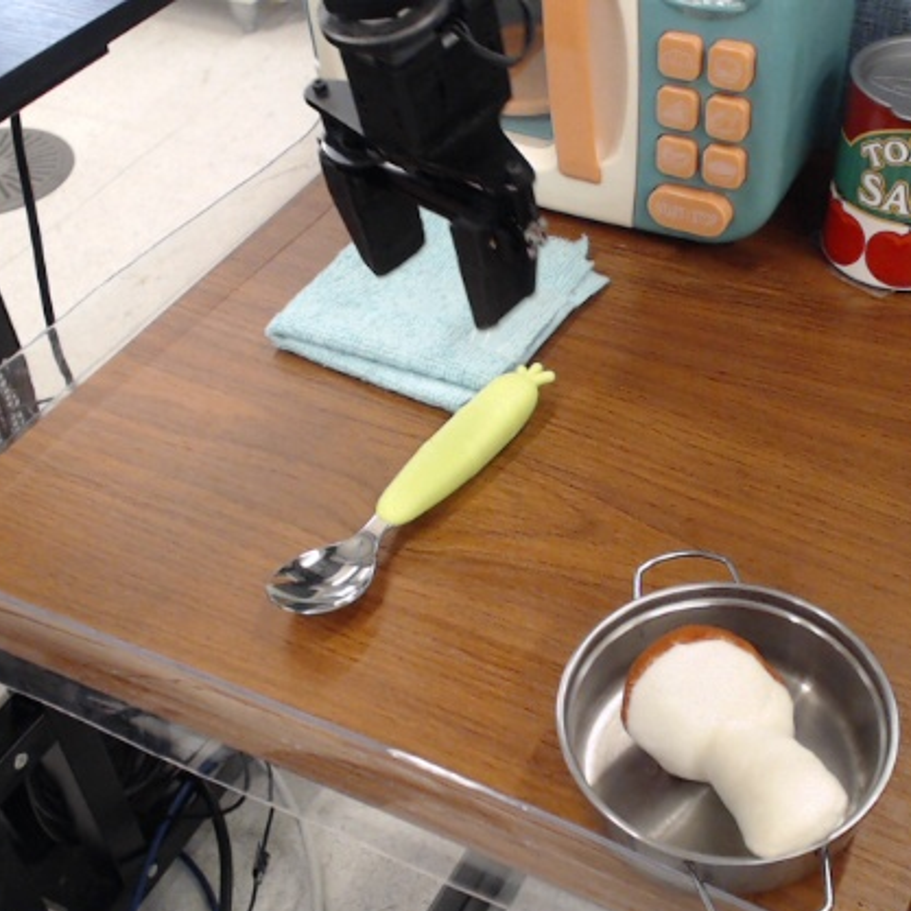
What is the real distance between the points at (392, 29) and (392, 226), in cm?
10.3
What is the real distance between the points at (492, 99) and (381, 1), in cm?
6.0
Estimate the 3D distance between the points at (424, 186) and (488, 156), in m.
0.033
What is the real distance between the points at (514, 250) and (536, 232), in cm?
1.0
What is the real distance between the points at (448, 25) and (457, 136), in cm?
3.7
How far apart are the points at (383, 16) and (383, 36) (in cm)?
0.6
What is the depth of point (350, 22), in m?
0.403
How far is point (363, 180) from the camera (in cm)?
47.1
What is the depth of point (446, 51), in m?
0.419
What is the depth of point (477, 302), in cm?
46.7
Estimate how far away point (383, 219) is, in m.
0.491
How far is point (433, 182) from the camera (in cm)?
45.6
